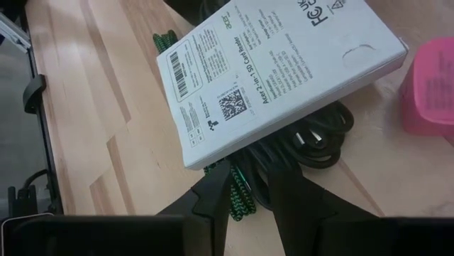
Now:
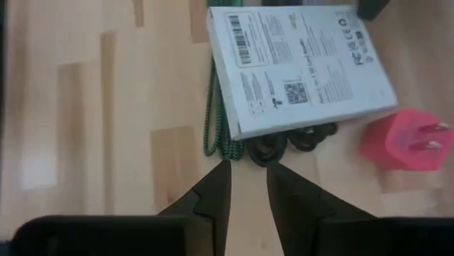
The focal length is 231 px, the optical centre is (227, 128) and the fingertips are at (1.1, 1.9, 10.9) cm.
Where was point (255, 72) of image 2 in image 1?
[191, 100]
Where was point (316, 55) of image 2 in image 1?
[254, 45]
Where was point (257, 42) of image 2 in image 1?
[192, 67]
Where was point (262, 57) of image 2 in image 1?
[197, 81]
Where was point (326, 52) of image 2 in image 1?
[268, 35]
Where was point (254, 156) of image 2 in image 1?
[260, 196]
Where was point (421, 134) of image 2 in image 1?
out of view
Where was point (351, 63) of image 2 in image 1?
[307, 28]
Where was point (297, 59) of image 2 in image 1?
[232, 63]
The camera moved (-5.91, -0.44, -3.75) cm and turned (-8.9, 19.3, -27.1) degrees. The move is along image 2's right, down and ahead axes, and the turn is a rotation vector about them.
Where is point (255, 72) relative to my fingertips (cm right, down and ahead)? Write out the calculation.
Same point in image 1: (191, 100)
Lens distortion: small
Corrected for the turn = (191, 100) rotated by (8.9, -19.3, 27.1) degrees = (133, 23)
Disparity in x = 133 − 255 = -122 px
Pixels from centre = 133 − 227 = -94 px
Depth = (focal length × move right − pixels from centre × move ahead) ÷ disparity = (231 × (-5.91) − (-94) × (-3.75)) ÷ (-122) = (-1365.21 − 352.5) ÷ (-122) = -1717.71 ÷ (-122) = 14.1 cm
Right of the camera = (x − centre x) × depth ÷ focal length = (255 − 227) × 14.1 ÷ 231 = 1.7 cm
Down from the camera = (y − centre y) × depth ÷ focal length = (72 − 128) × 14.1 ÷ 231 = -3.4 cm
Offset = (right, down, depth) − fingertips = (1.7, -3.4, 14.1) − (1.1, 1.9, 10.9) = (0.6, -5.3, 3.2) cm
If I closed now, would that point be between the fingertips? no
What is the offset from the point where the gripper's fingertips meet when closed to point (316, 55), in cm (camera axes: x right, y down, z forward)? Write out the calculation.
Same point in image 1: (254, 45)
Lens distortion: small
Corrected for the turn = (254, 45) rotated by (8.9, -19.3, 27.1) degrees = (223, 9)
Disparity in x = 223 − 316 = -93 px
Pixels from centre = 223 − 227 = -4 px
Depth = (focal length × move right − pixels from centre × move ahead) ÷ disparity = (231 × (-5.91) − (-4) × (-3.75)) ÷ (-93) = (-1365.21 − 15) ÷ (-93) = -1380.21 ÷ (-93) = 14.8 cm
Right of the camera = (x − centre x) × depth ÷ focal length = (316 − 227) × 14.8 ÷ 231 = 5.7 cm
Down from the camera = (y − centre y) × depth ÷ focal length = (55 − 128) × 14.8 ÷ 231 = -4.7 cm
Offset = (right, down, depth) − fingertips = (5.7, -4.7, 14.8) − (1.1, 1.9, 10.9) = (4.6, -6.6, 3.9) cm
If I closed now, would that point be between the fingertips? no
